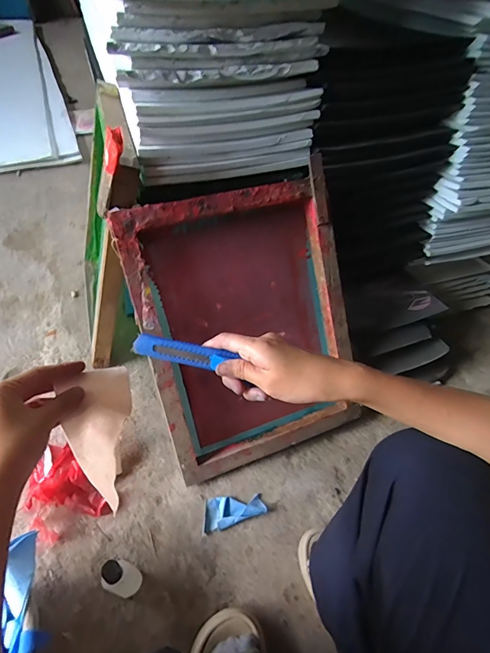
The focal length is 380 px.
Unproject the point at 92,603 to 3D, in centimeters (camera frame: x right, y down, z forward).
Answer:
(-22.5, 40.9, 55.8)

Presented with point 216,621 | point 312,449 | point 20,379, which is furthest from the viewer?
point 312,449

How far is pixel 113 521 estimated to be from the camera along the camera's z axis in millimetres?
631

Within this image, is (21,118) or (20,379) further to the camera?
(21,118)

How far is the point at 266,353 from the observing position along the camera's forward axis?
0.324m

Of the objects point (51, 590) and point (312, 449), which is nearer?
point (51, 590)

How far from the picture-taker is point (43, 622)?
1.761ft

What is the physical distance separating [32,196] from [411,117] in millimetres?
1154

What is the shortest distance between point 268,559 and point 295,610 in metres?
0.075

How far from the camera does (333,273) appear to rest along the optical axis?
26.97 inches

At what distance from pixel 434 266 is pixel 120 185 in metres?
0.738

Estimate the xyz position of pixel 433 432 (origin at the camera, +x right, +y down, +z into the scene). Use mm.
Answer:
(164, 92, 329)

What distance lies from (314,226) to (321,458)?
0.434 meters

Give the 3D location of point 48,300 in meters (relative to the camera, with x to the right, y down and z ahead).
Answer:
(-0.498, -0.067, 0.959)

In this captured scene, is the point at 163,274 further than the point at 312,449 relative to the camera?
No

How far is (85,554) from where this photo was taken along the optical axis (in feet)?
1.963

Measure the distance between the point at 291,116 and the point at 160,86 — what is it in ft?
0.674

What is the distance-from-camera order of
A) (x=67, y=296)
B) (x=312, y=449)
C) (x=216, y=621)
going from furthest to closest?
(x=67, y=296)
(x=312, y=449)
(x=216, y=621)

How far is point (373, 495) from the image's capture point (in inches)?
13.83

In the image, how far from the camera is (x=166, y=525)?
0.632 meters

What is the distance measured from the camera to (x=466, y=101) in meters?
0.707

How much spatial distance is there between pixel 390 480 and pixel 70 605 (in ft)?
1.708

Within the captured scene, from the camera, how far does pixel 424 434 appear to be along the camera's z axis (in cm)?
33.7
